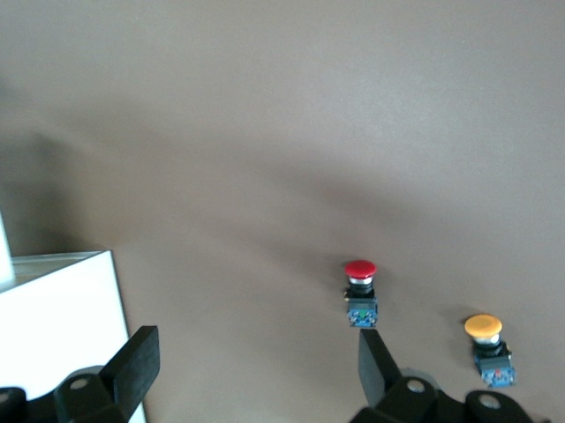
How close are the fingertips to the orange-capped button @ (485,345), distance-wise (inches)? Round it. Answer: About 14 in.
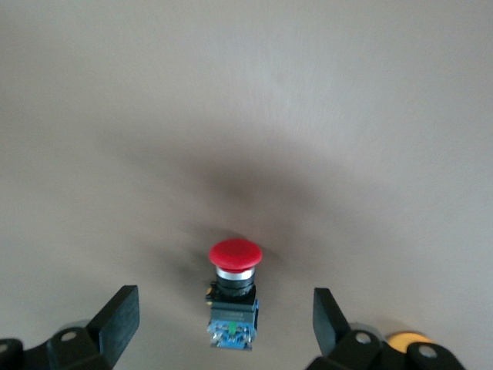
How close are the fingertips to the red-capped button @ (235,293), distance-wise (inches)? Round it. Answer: About 2 in.
